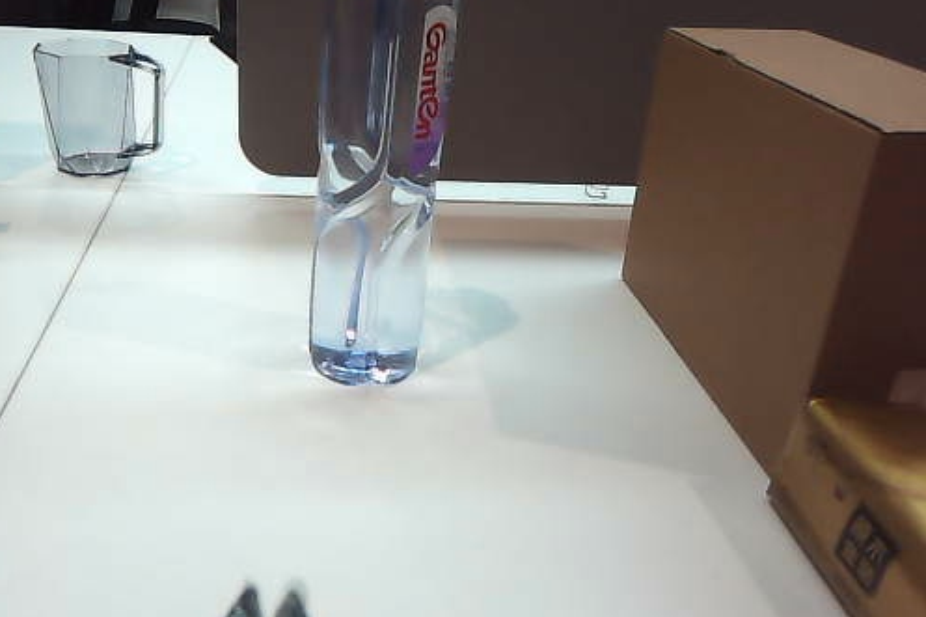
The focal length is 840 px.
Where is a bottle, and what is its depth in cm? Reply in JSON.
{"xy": [379, 151], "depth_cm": 40.5}
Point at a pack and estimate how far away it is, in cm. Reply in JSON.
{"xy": [865, 489], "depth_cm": 32.4}
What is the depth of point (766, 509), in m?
0.386
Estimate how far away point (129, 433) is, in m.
0.412
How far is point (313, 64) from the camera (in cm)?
66.8
